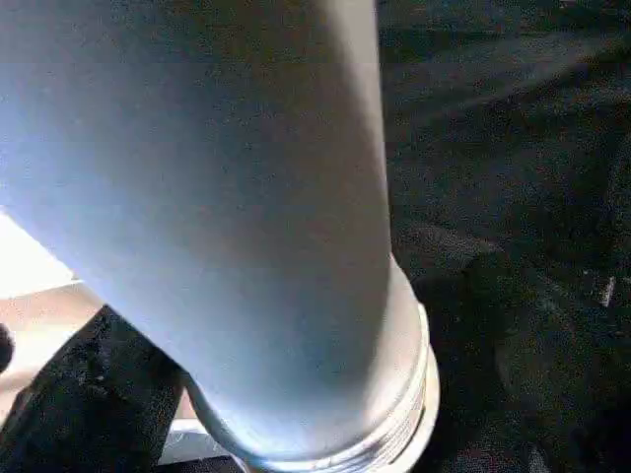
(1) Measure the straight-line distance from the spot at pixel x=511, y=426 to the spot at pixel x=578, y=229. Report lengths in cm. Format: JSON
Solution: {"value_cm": 9.7}
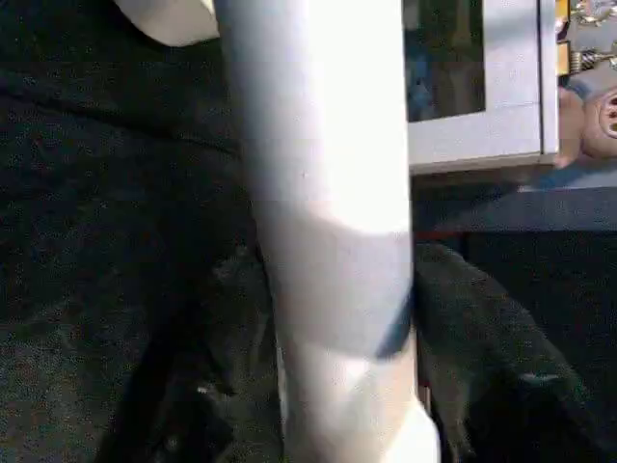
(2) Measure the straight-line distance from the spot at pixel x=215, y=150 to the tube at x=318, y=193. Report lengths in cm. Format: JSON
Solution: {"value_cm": 10.6}
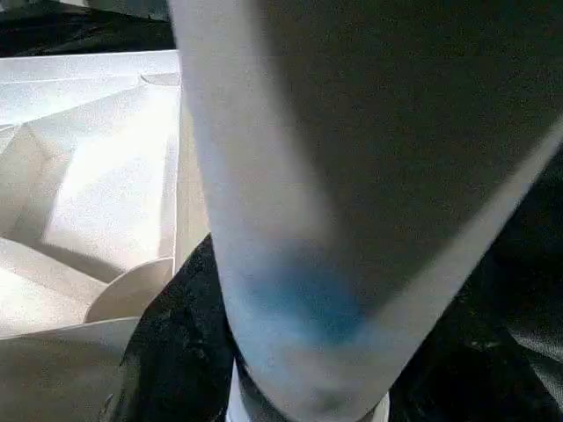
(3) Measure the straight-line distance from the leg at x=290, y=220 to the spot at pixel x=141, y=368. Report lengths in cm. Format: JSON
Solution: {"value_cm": 4.0}
